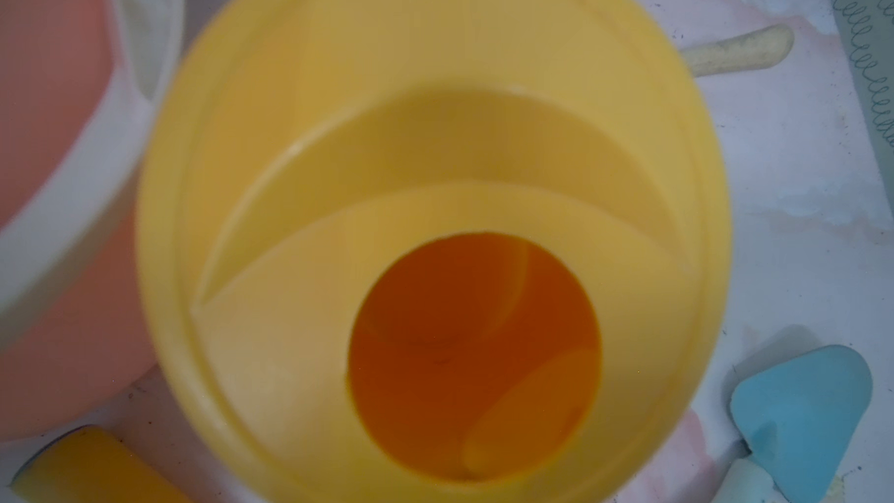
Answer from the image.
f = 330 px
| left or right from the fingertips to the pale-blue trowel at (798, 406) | Right. |
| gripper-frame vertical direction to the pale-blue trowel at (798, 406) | Down. |
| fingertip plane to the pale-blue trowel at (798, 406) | 8.3 centimeters. |
